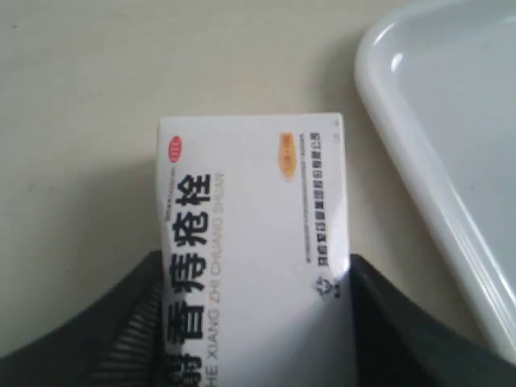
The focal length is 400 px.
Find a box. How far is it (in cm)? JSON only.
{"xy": [251, 187], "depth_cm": 10.5}
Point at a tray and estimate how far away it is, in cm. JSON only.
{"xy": [436, 62], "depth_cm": 18.6}
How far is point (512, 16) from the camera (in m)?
0.19
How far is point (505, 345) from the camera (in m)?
0.13
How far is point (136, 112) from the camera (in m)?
0.18
